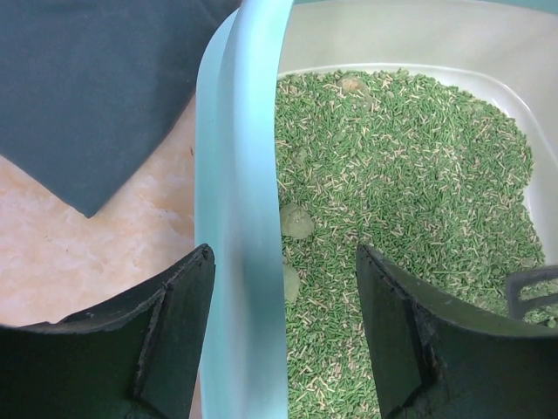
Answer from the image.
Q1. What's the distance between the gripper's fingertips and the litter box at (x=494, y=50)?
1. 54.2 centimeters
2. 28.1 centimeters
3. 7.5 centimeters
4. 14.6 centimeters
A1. 2.

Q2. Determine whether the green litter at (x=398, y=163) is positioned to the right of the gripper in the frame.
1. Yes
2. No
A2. 1.

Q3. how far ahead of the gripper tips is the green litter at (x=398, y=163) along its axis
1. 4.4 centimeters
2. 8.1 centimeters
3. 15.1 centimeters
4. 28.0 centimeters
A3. 3.

